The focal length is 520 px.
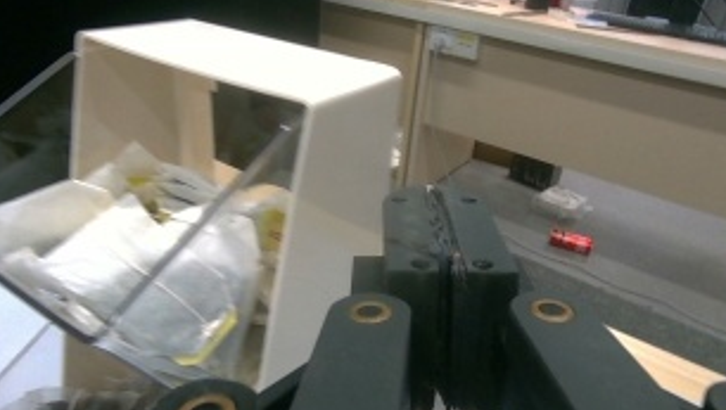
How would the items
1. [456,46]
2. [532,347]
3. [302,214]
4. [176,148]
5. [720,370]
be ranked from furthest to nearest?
1. [456,46]
2. [720,370]
3. [176,148]
4. [302,214]
5. [532,347]

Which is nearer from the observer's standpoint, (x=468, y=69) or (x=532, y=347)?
(x=532, y=347)

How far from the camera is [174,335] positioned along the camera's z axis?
184mm

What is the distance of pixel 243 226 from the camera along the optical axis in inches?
8.57

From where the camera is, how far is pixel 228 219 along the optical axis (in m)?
0.217

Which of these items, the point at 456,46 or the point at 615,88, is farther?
the point at 456,46

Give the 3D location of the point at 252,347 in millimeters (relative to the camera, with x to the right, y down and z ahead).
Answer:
(-46, 60, 219)

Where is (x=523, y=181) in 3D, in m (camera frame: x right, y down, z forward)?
(0.676, -0.100, 2.144)

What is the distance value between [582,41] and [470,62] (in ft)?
1.121

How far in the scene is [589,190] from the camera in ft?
7.056

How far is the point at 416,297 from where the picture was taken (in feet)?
0.269

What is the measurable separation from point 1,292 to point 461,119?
1.448 metres

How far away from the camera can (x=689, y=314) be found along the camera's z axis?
150.3cm

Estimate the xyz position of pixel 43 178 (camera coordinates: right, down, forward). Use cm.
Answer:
(-15.0, -1.2, 24.6)

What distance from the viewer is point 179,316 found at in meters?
0.186

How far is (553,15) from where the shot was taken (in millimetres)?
1531

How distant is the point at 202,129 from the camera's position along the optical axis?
306mm

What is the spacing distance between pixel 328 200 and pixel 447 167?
1.949 meters

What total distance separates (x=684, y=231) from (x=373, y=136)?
2109 millimetres

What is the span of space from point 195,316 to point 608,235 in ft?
6.292

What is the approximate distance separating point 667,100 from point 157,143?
1417 millimetres

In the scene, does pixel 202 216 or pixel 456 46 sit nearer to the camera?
pixel 202 216

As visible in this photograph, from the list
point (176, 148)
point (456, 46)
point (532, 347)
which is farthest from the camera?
point (456, 46)
